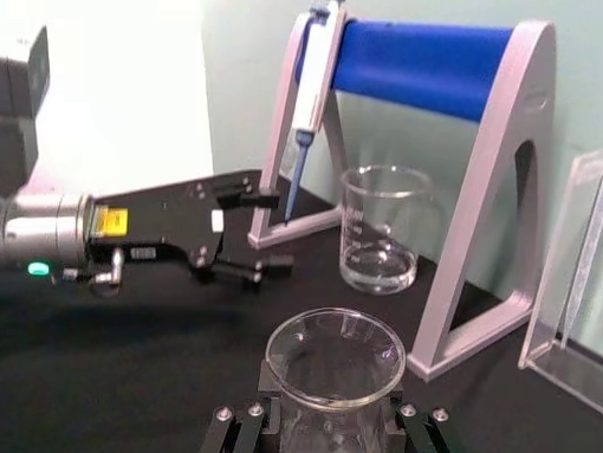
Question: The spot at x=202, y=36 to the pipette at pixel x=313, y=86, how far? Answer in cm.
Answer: 65.2

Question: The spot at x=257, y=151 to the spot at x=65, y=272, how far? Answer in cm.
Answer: 61.3

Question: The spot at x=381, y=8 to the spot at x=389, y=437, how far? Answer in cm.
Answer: 53.0

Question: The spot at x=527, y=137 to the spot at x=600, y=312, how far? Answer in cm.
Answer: 18.4

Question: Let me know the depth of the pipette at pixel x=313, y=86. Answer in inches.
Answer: 18.6

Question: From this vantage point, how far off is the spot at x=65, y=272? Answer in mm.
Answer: 353

